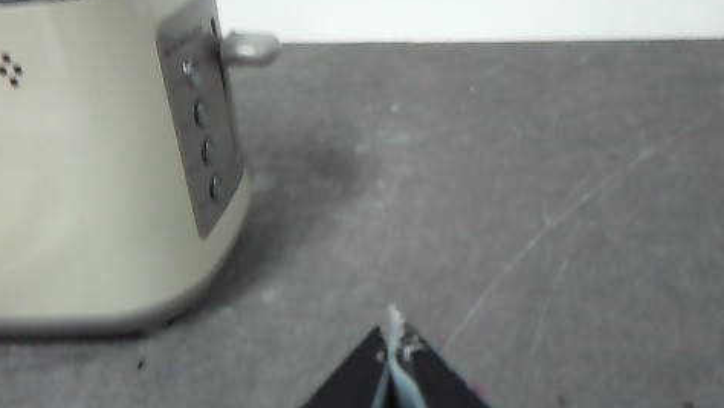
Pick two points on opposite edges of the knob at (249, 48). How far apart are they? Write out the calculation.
True size ~ 3.0 cm
Edges: (221, 47), (279, 50)
Size in the image = sqrt((279 - 221)**2 + (50 - 47)**2) = 58 px
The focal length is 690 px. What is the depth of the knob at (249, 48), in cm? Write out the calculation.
Distance from the camera = focal length * true size / size in the image = 690 * 3.0 / 58 = 35.7 cm
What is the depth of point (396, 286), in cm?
38.1
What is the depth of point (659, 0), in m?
0.709
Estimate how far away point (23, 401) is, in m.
0.314
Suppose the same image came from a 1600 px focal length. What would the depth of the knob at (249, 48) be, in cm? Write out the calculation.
Distance from the camera = focal length * true size / size in the image = 1600 * 3.0 / 58 = 82.8 cm
